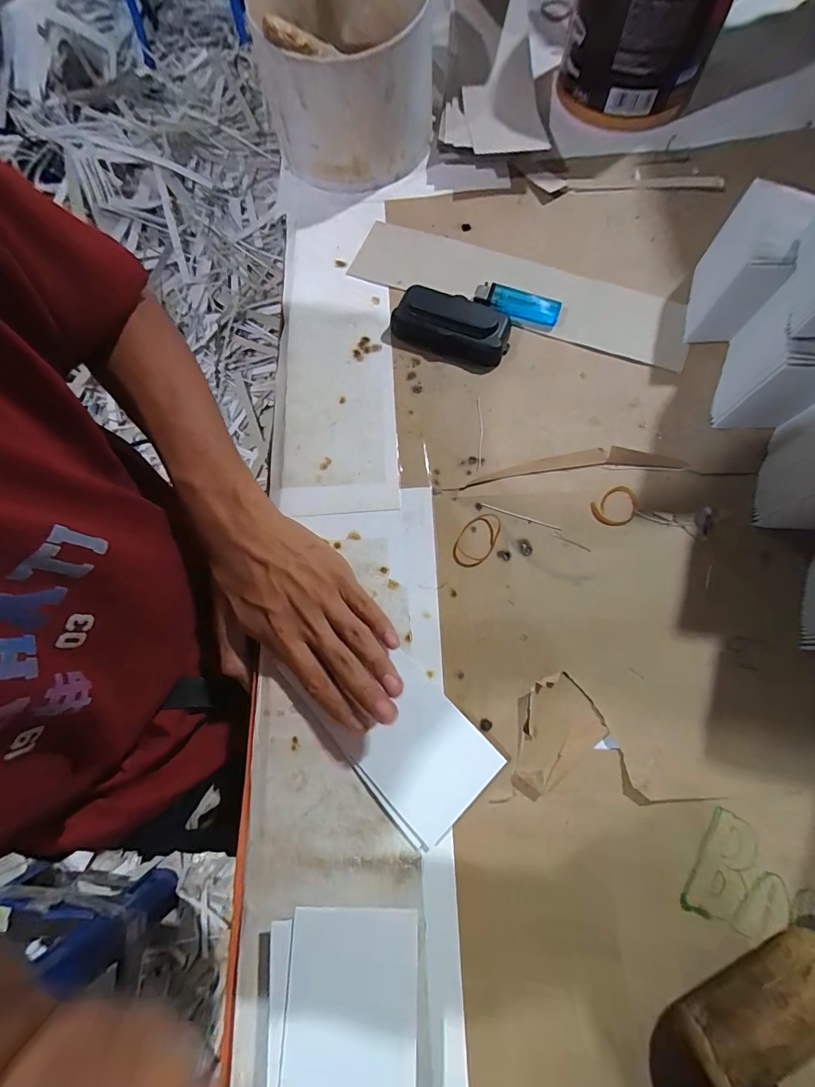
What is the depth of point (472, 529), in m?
0.335
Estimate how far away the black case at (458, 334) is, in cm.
37.6
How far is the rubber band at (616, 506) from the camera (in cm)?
34.2
